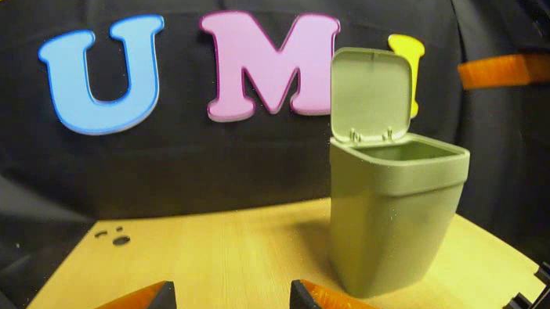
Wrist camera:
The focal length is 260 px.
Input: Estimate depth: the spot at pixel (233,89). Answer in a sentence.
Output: The distance from the camera to the spot at pixel (233,89) is 56.5 cm.
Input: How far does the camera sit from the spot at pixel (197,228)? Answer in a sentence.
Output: Seen from the camera, the spot at pixel (197,228) lies at a depth of 62.2 cm.
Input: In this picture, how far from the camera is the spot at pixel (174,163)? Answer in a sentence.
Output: Seen from the camera, the spot at pixel (174,163) lies at a depth of 59.3 cm.
